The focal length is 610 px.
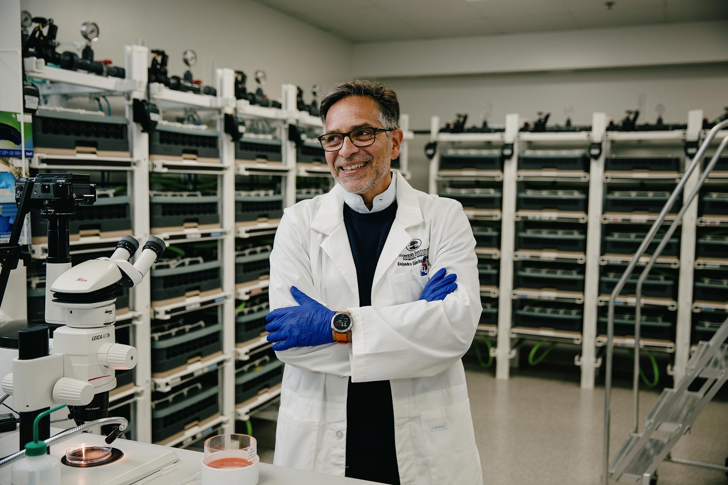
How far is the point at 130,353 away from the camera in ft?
4.23

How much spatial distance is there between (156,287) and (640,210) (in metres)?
4.11

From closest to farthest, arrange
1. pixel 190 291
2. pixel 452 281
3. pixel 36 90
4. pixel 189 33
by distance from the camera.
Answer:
pixel 452 281, pixel 36 90, pixel 190 291, pixel 189 33

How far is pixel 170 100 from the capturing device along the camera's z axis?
328cm

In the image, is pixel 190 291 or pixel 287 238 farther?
pixel 190 291

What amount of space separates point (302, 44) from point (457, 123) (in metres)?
1.72

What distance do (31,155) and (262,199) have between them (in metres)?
1.73

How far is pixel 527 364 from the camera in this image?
6.33 m

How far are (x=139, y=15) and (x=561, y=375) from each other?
4.82 metres

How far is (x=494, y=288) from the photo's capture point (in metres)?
5.75

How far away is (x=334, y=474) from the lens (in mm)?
1689

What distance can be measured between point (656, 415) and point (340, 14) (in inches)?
169

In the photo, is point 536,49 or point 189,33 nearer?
point 189,33

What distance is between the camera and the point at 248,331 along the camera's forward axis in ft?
13.2

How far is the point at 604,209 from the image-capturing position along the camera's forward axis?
5422mm

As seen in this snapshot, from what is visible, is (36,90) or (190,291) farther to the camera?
(190,291)

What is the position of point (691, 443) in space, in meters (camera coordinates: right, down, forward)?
(2.32, 1.42, 4.33)

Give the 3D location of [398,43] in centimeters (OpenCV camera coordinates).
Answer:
(38, -220, 677)

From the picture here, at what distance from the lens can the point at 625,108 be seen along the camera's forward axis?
20.3ft

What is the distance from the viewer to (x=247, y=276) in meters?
4.03

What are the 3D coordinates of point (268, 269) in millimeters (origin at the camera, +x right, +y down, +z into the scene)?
(-664, 186, 4234)

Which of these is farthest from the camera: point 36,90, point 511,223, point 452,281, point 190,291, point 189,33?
point 511,223

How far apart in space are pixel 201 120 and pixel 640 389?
14.4 feet
